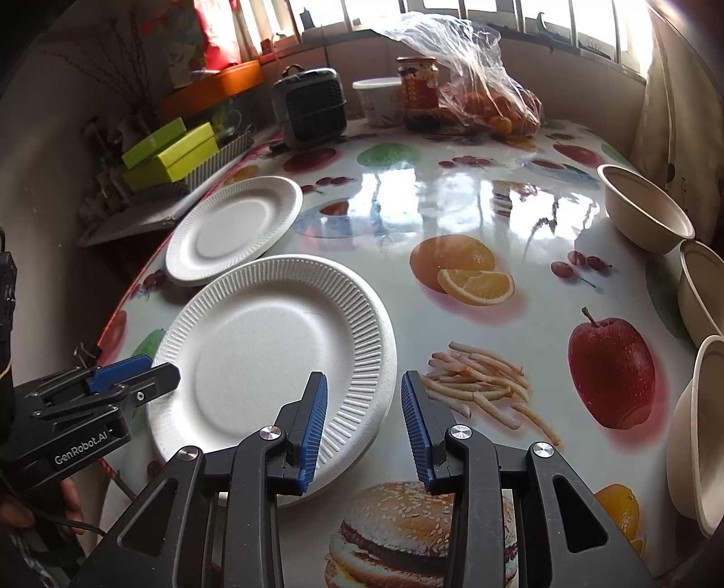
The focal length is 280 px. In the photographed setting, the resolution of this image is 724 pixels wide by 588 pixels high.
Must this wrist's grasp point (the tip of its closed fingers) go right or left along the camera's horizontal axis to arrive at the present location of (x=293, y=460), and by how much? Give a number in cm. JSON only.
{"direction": "left", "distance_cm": 2.0}

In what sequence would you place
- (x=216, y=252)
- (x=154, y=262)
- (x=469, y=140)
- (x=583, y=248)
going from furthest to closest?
(x=469, y=140) → (x=154, y=262) → (x=216, y=252) → (x=583, y=248)

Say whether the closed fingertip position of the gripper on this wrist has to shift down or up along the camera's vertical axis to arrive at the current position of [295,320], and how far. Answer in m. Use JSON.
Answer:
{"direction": "up", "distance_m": 0.027}

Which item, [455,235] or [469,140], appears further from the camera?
[469,140]

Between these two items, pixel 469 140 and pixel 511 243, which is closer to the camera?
pixel 511 243

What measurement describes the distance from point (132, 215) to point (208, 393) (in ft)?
2.133

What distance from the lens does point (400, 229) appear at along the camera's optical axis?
0.758 ft

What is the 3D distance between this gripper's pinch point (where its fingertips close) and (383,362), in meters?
0.021

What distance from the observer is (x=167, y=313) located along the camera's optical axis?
22.7 cm

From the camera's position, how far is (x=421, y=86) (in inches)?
12.71

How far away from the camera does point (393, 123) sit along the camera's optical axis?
1.386 ft

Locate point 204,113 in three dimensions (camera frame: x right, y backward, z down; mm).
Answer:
(-398, -492, -491)

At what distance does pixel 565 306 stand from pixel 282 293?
0.208 m

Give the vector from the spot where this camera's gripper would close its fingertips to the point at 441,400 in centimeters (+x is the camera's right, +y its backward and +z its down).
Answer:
(4.2, -1.0, 1.4)

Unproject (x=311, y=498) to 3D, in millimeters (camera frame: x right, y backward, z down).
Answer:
(-25, -116, 97)

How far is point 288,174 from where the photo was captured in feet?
1.153

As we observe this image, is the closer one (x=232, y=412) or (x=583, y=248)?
(x=232, y=412)

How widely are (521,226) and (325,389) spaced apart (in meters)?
0.213

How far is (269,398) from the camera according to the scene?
0.156 m

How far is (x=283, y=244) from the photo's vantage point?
249 mm

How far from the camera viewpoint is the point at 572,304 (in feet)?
0.511

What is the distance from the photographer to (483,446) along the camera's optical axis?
68 millimetres

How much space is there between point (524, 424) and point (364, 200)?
24.1 cm

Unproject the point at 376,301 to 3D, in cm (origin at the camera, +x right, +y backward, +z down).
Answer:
(0.9, -17.1, -0.3)

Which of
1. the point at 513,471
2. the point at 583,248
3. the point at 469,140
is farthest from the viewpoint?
the point at 469,140

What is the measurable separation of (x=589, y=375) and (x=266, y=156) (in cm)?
53.6

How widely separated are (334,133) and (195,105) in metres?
0.421
